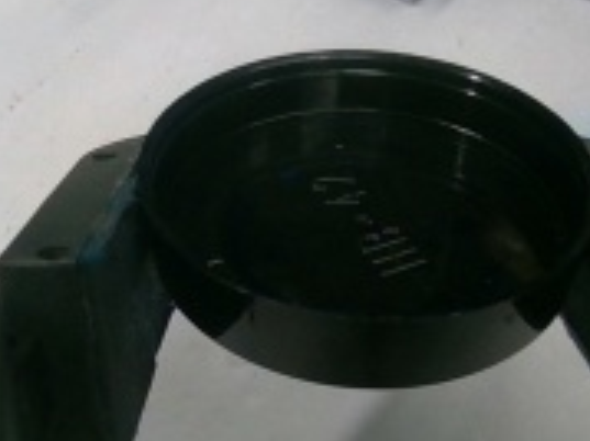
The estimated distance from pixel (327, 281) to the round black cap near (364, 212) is 0.5 inches.
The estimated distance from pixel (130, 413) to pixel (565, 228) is 2.4 inches.
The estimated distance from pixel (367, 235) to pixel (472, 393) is 2.1 inches.
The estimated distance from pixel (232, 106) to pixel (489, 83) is 1.5 inches.
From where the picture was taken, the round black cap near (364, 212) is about 4.1 inches away.
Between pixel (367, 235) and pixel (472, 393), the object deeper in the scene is pixel (472, 393).
